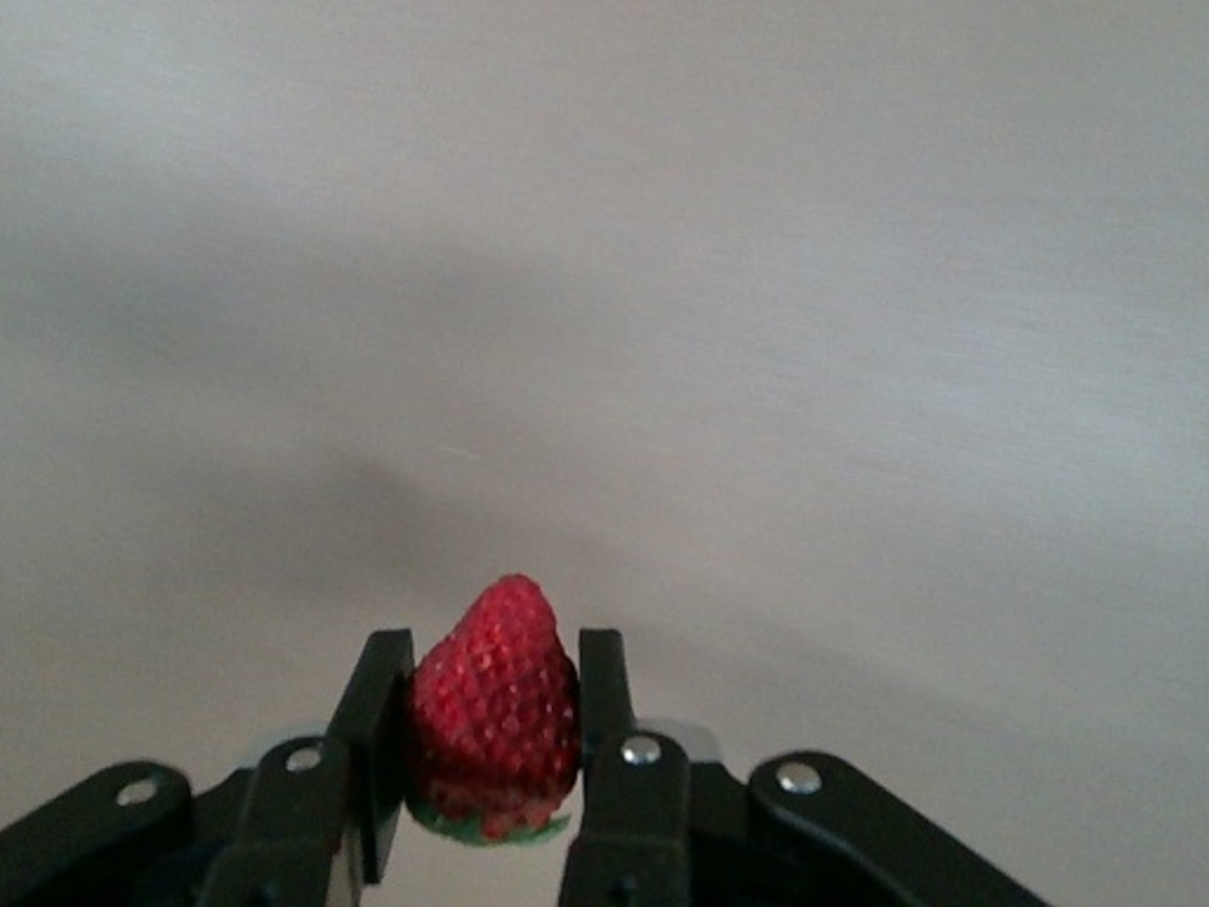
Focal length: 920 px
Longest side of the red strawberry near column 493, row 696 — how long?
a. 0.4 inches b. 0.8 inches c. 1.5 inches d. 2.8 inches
c

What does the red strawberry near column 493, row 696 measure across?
1.0 inches

